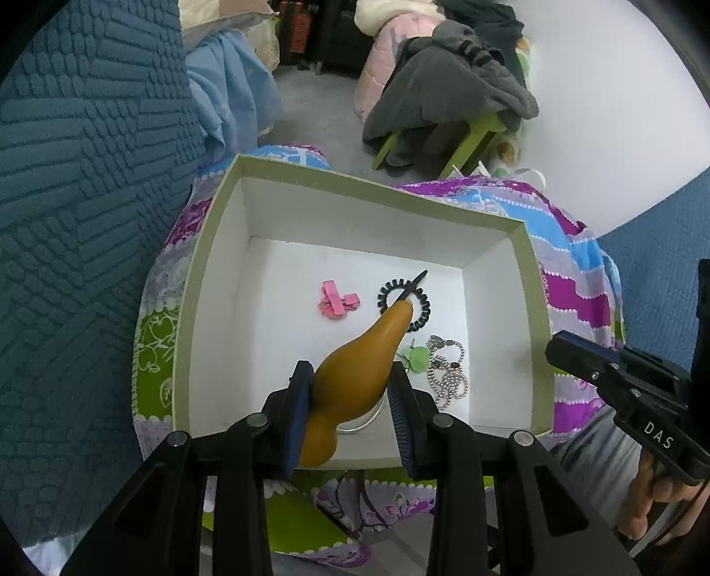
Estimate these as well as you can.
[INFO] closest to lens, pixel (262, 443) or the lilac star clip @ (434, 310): not found
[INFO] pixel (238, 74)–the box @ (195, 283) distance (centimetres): 37.1
